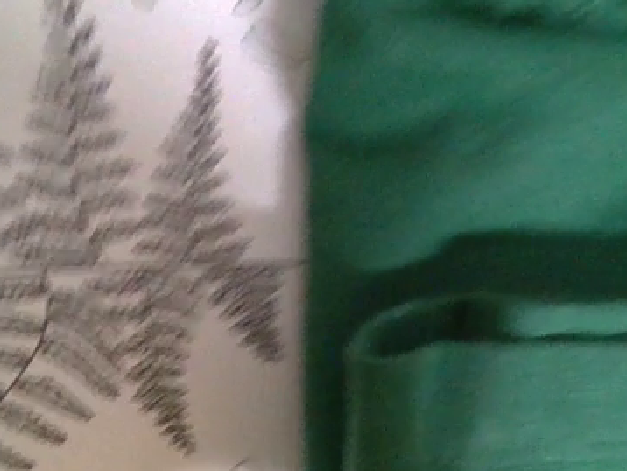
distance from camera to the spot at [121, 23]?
About 4.0 inches

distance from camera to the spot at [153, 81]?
About 4.1 inches

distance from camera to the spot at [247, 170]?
About 4.2 inches

